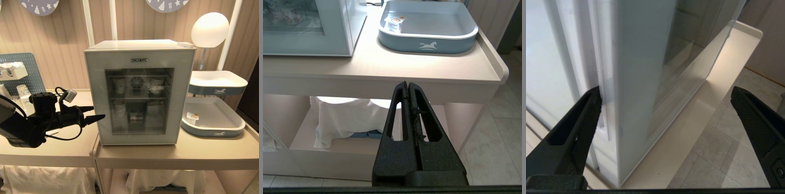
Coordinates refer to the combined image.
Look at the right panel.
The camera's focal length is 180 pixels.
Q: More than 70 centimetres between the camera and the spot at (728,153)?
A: Yes
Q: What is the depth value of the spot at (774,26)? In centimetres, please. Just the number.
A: 178.0
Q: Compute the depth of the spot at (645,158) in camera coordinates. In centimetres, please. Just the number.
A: 33.8
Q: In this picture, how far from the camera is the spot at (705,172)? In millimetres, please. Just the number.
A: 1336
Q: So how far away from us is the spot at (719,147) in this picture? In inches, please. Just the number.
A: 58.4
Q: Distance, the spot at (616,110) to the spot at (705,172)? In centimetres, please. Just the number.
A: 139.6
